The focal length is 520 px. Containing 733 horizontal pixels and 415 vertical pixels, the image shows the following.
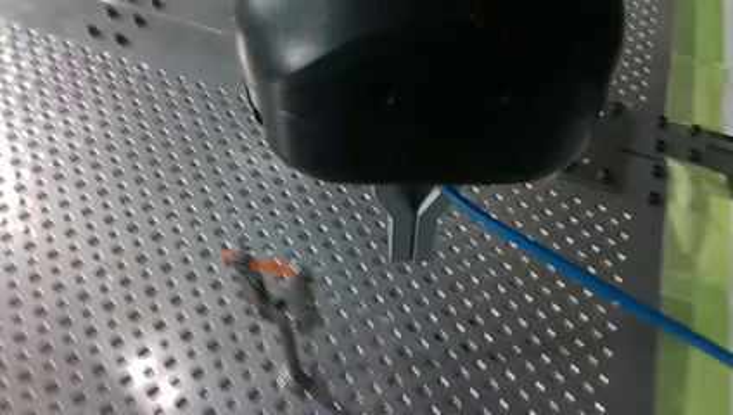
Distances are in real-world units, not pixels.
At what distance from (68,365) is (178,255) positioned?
9.8 centimetres

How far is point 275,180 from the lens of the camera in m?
0.42

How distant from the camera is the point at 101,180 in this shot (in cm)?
41.8

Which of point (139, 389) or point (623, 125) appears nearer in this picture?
point (139, 389)

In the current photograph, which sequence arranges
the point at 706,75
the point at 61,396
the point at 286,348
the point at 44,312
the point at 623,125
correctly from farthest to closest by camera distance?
the point at 706,75, the point at 623,125, the point at 44,312, the point at 61,396, the point at 286,348

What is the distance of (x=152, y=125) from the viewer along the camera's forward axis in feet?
1.46

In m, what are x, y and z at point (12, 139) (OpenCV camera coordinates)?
(-0.294, -0.069, 0.429)

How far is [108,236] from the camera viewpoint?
1.271ft

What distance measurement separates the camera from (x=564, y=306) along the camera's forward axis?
37.7 cm

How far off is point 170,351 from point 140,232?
0.10 m

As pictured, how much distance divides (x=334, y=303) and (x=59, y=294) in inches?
7.42

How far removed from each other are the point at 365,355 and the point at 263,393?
0.07 m

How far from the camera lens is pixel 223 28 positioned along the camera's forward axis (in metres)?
0.51

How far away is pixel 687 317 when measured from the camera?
0.38m

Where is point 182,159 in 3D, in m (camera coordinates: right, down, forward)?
(-0.154, -0.052, 0.427)

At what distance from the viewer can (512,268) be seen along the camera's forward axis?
39.0cm

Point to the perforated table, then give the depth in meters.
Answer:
(104, 173), 0.416 meters

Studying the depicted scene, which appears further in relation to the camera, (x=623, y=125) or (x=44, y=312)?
(x=623, y=125)
